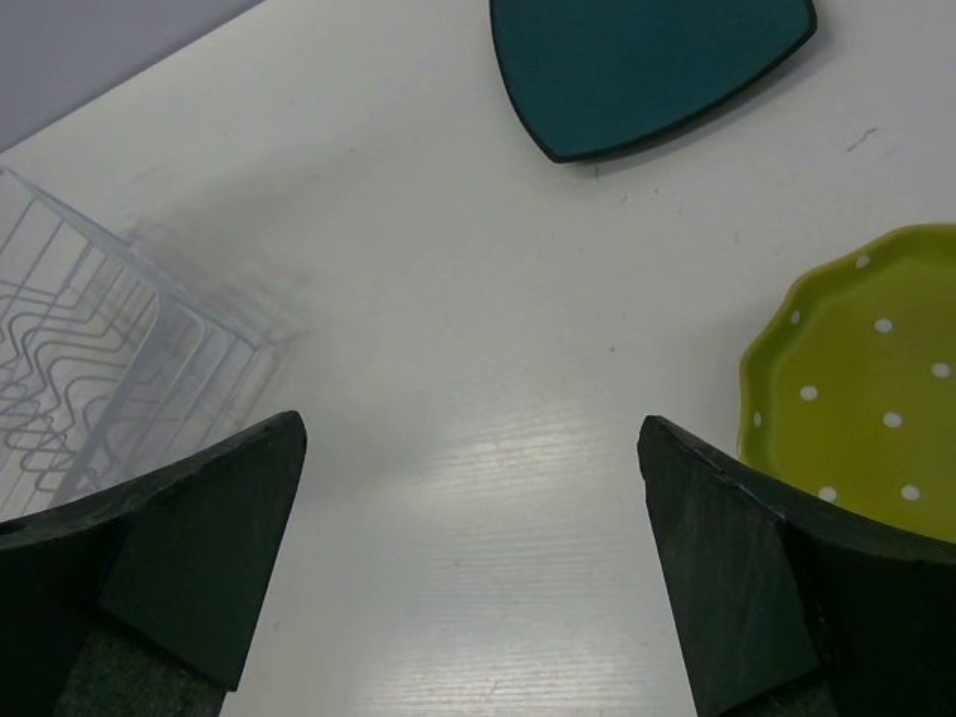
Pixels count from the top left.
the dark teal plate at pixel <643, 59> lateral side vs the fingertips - right
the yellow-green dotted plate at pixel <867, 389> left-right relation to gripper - right
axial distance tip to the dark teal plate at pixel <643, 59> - 0.308 m
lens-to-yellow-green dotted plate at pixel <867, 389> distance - 0.291 m
